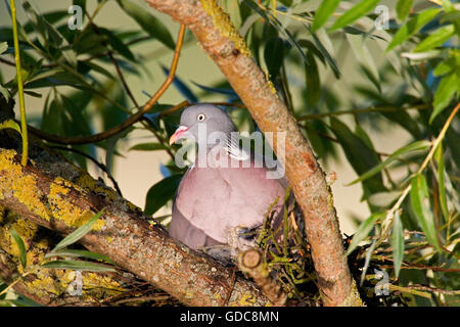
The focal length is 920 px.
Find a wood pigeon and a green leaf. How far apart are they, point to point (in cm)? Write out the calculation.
Wood pigeon: pixel (221, 184), depth: about 138.2 cm
Green leaf: pixel (393, 158), depth: about 100.9 cm
Gap across the image: about 19.6 cm
Depth gap = 138.2 - 100.9 = 37.3 cm
Distance = sqrt(gap across the image^2 + depth gap^2) = sqrt(19.6^2 + 37.3^2) = 42.1 cm
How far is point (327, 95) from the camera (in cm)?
191.6
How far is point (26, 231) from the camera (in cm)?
129.0
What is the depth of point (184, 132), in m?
1.502
